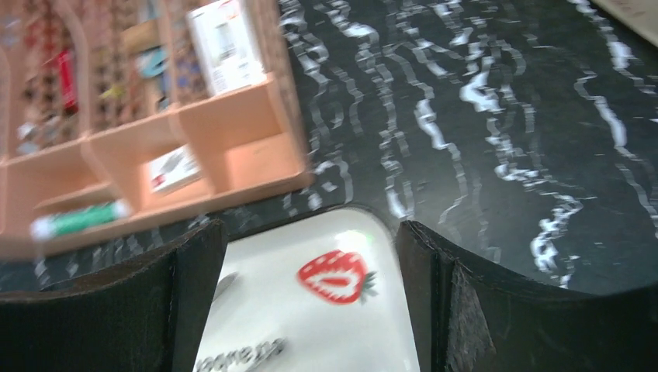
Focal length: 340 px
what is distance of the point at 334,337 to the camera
28.5 centimeters
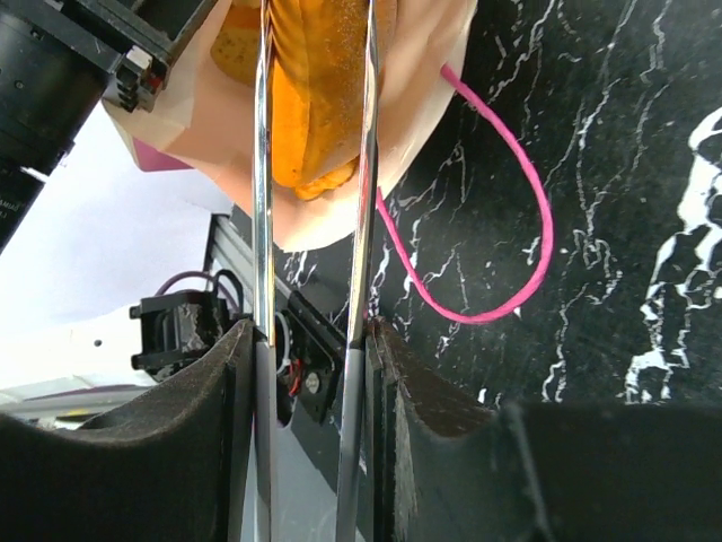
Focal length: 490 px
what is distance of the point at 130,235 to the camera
69.5 centimeters
